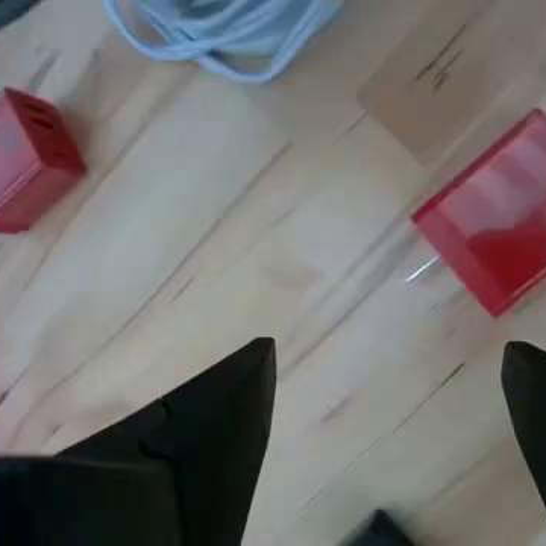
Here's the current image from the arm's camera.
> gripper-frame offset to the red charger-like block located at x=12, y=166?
Left by 6.5 inches; up by 0.9 inches; forward by 5.2 inches.
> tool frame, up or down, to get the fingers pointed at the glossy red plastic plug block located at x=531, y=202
Up.
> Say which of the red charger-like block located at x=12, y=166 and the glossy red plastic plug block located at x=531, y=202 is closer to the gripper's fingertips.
The glossy red plastic plug block.
